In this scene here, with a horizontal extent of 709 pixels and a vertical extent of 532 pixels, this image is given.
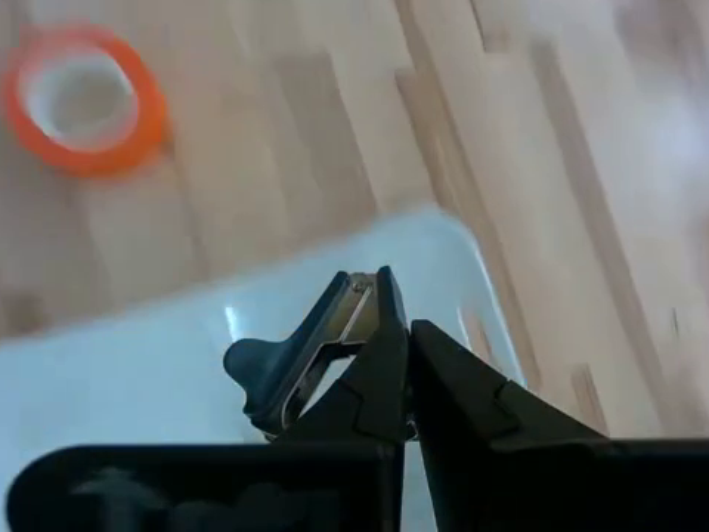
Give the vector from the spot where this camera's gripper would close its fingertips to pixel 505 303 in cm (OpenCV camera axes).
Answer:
(6.7, 0.2, 14.7)

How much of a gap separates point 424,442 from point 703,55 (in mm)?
328

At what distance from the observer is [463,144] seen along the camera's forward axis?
0.259 metres

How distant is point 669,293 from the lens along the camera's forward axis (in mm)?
272

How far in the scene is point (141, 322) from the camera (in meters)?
0.228

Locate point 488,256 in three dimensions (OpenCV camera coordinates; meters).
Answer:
(0.072, -0.005, 0.256)

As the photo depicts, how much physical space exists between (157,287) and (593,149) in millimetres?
246

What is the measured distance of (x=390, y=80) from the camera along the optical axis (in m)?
0.255

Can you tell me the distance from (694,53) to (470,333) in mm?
229

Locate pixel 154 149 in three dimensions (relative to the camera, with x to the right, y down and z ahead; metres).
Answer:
(-0.096, -0.056, 0.234)

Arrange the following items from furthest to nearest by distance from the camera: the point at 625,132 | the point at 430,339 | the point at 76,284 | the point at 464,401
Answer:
the point at 625,132
the point at 76,284
the point at 430,339
the point at 464,401

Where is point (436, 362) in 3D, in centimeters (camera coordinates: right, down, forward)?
(1.4, 1.7, 8.3)

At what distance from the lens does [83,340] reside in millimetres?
224

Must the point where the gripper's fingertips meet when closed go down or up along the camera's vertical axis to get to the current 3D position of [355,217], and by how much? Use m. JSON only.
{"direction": "up", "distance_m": 0.043}

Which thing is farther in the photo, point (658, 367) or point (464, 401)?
point (658, 367)

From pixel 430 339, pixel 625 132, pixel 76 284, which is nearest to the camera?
pixel 430 339

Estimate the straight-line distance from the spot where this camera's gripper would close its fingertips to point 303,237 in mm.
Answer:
143

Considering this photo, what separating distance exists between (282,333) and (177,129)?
0.366 ft

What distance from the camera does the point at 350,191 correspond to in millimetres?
248

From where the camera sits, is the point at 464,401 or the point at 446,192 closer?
the point at 464,401

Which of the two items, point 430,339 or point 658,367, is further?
point 658,367

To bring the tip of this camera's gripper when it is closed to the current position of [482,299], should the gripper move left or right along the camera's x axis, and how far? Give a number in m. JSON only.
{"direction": "right", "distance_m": 0.053}

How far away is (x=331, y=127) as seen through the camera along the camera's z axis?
0.249 m

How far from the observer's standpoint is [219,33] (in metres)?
0.244

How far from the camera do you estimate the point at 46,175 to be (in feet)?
0.742

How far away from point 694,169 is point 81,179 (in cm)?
33.7

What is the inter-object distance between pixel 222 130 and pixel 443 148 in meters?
0.115
